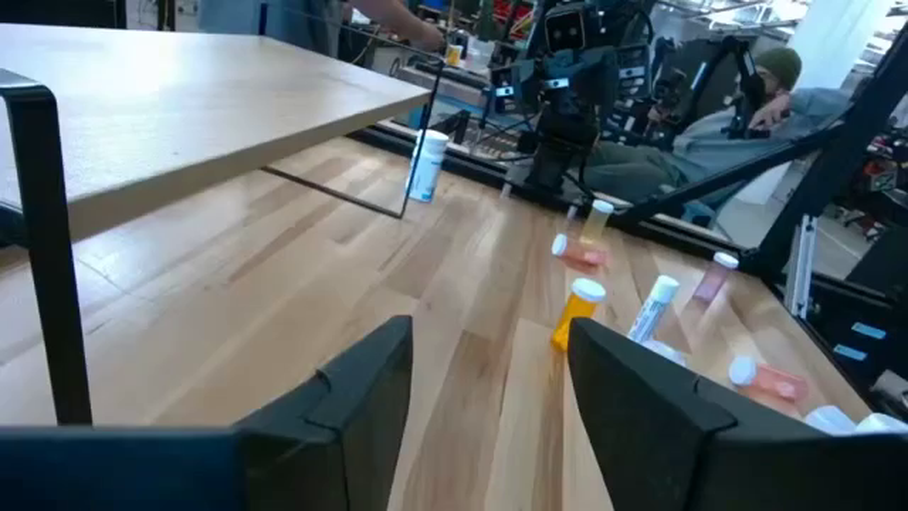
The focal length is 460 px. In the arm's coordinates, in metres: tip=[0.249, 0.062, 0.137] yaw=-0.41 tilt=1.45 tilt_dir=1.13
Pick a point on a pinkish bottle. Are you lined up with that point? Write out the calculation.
Pinkish bottle: pixel (755, 375)
Spot straight below the gripper: below the image
Error right in the image ≈ 0.312 m
Error up in the image ≈ 0.237 m
Image right, in the arm's axes = (cos(yaw), sin(yaw)) = (cos(-0.41), sin(-0.41)) = (0.917, -0.399)
Image up, in the arm's axes = (-sin(yaw), cos(yaw)) = (0.399, 0.917)
Move = error right × image right + error up × image up = 0.312 × (0.917, -0.399) + 0.237 × (0.399, 0.917) = (0.381, 0.093) m
Target = tip + move = (0.249, 0.062) + (0.381, 0.093) = (0.630, 0.155) m
Distance to move = √(0.381² + 0.093²) = 0.392 m
Lined up (within 0.02 m)? 0.392 ≥ 0.02, so no
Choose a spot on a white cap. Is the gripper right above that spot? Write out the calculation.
White cap: pixel (588, 288)
Spot straight below the gripper: below the image
Error right in the image ≈ 0.124 m
Error up in the image ≈ 0.234 m
Image right, in the arm's axes = (cos(yaw), sin(yaw)) = (cos(-0.41), sin(-0.41)) = (0.917, -0.399)
Image up, in the arm's axes = (-sin(yaw), cos(yaw)) = (0.399, 0.917)
Move = error right × image right + error up × image up = 0.124 × (0.917, -0.399) + 0.234 × (0.399, 0.917) = (0.207, 0.165) m
Target = tip + move = (0.249, 0.062) + (0.207, 0.165) = (0.456, 0.227) m
Distance to move = √(0.207² + 0.165²) = 0.265 m
Lined up (within 0.02 m)? 0.265 ≥ 0.02, so no
